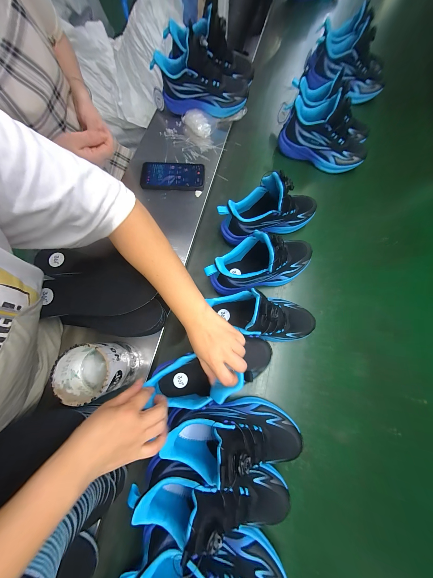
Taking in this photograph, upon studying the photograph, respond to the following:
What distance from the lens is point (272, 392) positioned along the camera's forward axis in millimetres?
388

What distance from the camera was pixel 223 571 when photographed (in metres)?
0.259

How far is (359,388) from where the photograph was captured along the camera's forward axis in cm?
39.7

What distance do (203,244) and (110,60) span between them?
0.732 meters

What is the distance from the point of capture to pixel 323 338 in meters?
0.425

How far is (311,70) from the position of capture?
64.0 centimetres

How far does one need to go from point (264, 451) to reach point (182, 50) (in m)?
0.894

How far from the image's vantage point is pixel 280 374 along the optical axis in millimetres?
400

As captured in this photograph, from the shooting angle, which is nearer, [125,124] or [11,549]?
[11,549]

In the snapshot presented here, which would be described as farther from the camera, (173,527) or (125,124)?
(125,124)

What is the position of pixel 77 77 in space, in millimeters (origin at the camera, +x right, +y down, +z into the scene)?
(-320, -485, 430)

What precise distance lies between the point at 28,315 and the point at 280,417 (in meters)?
0.402

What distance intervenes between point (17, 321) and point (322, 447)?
1.709 ft

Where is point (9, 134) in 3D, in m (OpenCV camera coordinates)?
(-0.165, -0.123, 0.149)

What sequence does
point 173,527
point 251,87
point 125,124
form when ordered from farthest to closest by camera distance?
point 125,124, point 251,87, point 173,527

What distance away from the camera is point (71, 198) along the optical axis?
7.35 inches

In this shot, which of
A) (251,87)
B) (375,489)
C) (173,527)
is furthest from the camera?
(251,87)

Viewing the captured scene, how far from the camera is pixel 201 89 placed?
1.616ft

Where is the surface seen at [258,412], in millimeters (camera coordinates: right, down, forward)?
(76, 224, 340)

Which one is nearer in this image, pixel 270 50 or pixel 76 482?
pixel 76 482

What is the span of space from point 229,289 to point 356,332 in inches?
12.39

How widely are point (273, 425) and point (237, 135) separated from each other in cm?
74.2

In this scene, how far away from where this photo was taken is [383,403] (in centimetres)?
38.9
